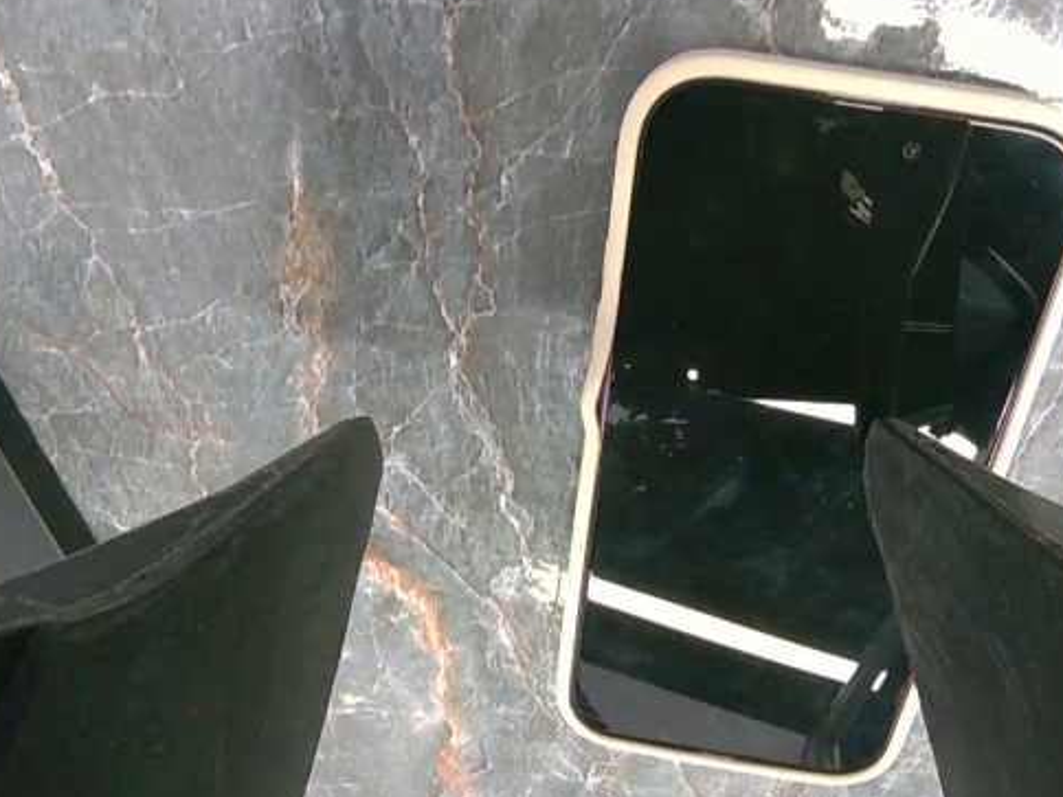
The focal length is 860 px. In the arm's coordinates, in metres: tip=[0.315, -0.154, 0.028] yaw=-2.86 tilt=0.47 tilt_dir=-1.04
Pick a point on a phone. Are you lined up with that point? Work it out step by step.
Phone: at (848, 249)
Spot straight below the gripper: (628, 413)
Offset right in the image ≈ 0.037 m
Offset up in the image ≈ 0.033 m
Image right, in the arm's axes = (cos(yaw), sin(yaw)) = (cos(-2.86), sin(-2.86)) = (-0.961, -0.278)
Image up, in the arm's axes = (-sin(yaw), cos(yaw)) = (0.278, -0.961)
Move = offset right × image right + offset up × image up = 0.037 × (-0.961, -0.278) + 0.033 × (0.278, -0.961) = (-0.026, -0.042) m
Target = tip + move = (0.315, -0.154) + (-0.026, -0.042) = (0.289, -0.196) m
Length of the move = √((-0.026)² + (-0.042)²) = 0.049 m
Lined up (within 0.02 m)? 0.049 ≥ 0.02, so no
